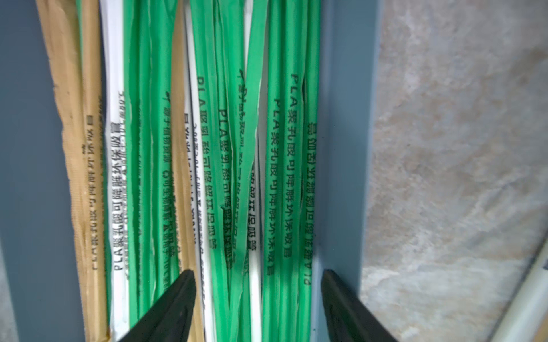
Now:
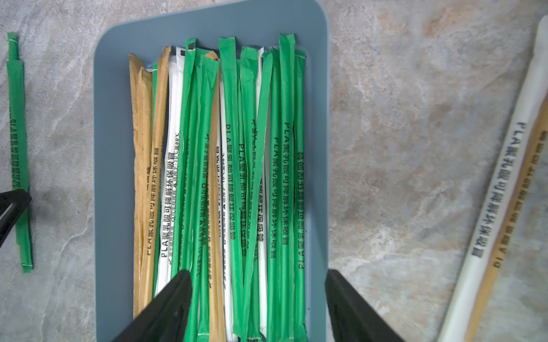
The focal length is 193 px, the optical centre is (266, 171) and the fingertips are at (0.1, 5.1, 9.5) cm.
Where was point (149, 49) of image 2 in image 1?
out of view
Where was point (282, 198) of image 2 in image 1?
[285, 193]
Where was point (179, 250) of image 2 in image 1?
[137, 264]
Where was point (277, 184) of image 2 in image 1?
[278, 172]
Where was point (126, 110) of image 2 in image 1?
[39, 53]
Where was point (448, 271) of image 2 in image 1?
[503, 287]
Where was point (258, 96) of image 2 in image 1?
[247, 30]
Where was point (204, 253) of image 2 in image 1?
[173, 267]
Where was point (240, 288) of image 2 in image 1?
[224, 309]
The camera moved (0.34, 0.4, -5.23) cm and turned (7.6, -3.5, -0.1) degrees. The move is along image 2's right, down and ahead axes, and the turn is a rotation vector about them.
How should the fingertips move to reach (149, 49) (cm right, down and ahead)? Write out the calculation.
Match in image 1: out of view, so can't triangulate
Depth by eye ≈ 17.8 cm
Right of the camera ≈ -10.8 cm
Down from the camera ≈ -10.5 cm
From the fingertips = (right, down, depth) − fingertips = (-10.8, -10.5, 17.8) − (0.1, 5.1, 9.5) = (-10.9, -15.6, 8.3) cm
Between the fingers? no
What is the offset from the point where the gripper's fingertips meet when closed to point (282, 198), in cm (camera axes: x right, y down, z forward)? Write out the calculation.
Match in image 1: (285, 193)
Lens distortion: small
With the camera's turn undone = (285, 193) rotated by (-7.6, 3.5, 0.1) degrees = (298, 220)
Disparity in y = 220 − 198 = 22 px
Pixels from centre = 220 − 171 = 49 px
Depth = (focal length × move down − pixels from centre × move ahead) / disparity = (193 × 0.4 − 49 × (-5.23)) / 22 = (77.2 − (-256.27)) / 22 = 333.47 / 22 = 15.2 cm
Right of the camera = (x − centre x) × depth / focal length = (282 − 266) × 15.2 / 193 = 1.3 cm
Down from the camera = (y − centre y) × depth / focal length = (198 − 171) × 15.2 / 193 = 2.1 cm
From the fingertips = (right, down, depth) − fingertips = (1.3, 2.1, 15.2) − (0.1, 5.1, 9.5) = (1.2, -3.0, 5.7) cm
Between the fingers? no
